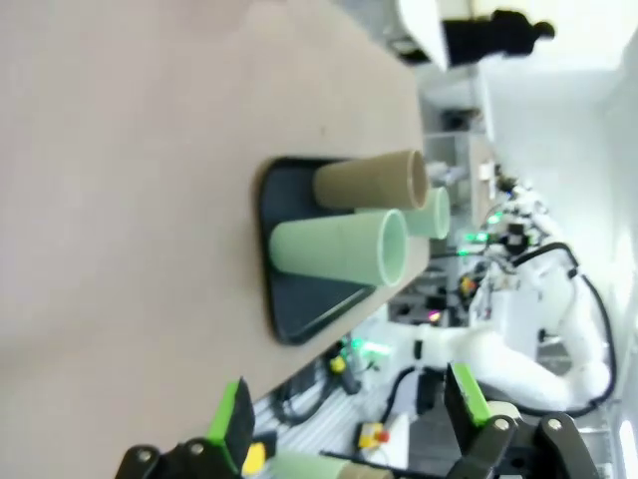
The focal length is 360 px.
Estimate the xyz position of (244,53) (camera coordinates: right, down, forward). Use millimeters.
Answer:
(-94, -246, 415)

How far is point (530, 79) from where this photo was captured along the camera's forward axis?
3451 millimetres

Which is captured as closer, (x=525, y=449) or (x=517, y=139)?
(x=525, y=449)

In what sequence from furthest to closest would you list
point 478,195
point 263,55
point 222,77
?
point 478,195 → point 263,55 → point 222,77

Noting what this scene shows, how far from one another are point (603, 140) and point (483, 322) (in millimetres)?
3788

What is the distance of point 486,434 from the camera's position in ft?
0.261

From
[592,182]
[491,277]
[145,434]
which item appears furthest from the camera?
[592,182]

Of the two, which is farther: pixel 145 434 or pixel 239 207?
pixel 239 207

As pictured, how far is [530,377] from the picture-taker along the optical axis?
779 millimetres

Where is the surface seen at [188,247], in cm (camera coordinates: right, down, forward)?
(-13.5, 0.2, 36.4)

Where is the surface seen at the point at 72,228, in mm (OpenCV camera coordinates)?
(-205, -15, 255)

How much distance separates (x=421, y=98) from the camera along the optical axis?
13.174 feet

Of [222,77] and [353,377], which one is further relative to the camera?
[353,377]

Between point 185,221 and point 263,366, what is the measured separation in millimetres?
225

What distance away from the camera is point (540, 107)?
4.230 metres

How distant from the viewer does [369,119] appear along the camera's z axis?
723mm

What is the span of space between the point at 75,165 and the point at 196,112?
5.98 inches

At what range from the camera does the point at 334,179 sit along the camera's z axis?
526mm

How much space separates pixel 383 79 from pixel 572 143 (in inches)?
192.38

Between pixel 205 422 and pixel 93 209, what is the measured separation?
10.58 inches

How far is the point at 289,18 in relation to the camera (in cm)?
48.7

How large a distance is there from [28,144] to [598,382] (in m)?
1.137

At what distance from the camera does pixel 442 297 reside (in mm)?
2353
